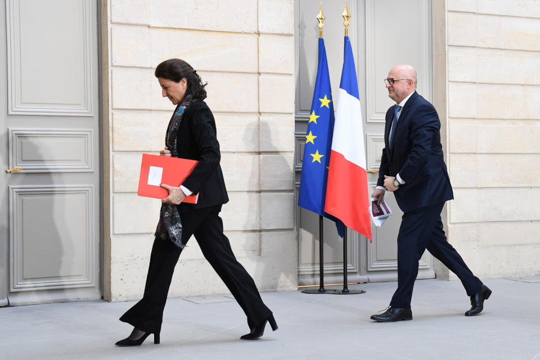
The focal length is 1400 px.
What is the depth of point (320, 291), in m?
13.691
